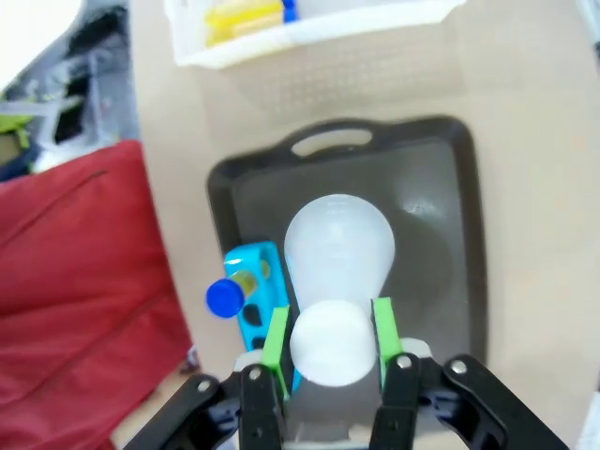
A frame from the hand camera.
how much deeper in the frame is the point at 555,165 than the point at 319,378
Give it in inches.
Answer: 6.8 in
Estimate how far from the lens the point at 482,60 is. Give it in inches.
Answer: 11.9 in
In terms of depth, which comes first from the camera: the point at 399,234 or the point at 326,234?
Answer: The point at 326,234
